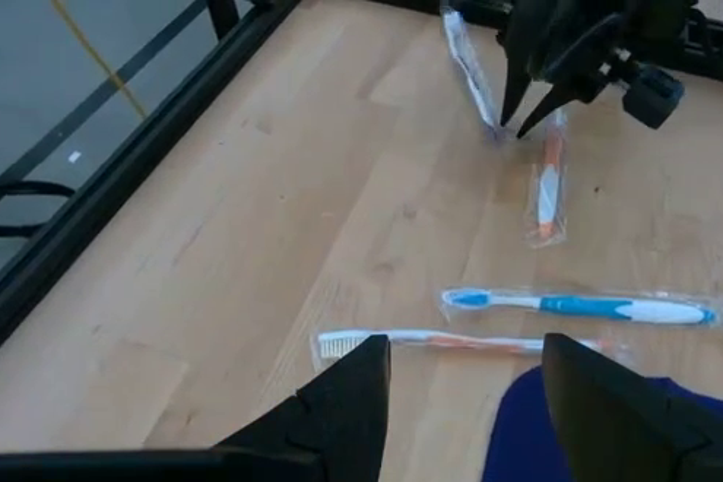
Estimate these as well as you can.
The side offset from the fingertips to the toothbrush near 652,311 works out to 14.3 centimeters right.
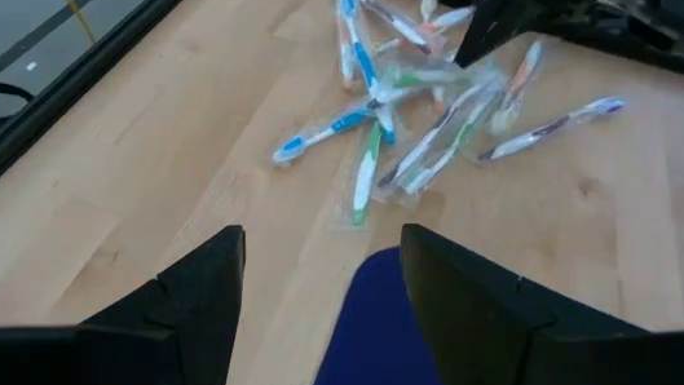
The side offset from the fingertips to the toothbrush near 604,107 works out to 31.3 centimeters right.
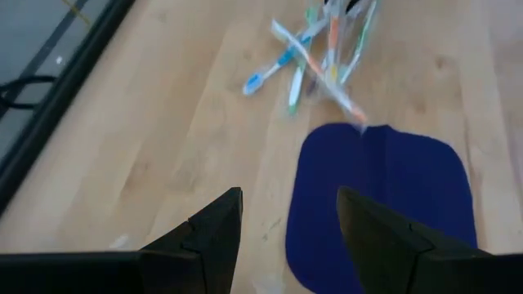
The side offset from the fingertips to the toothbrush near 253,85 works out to 2.4 centimeters left.
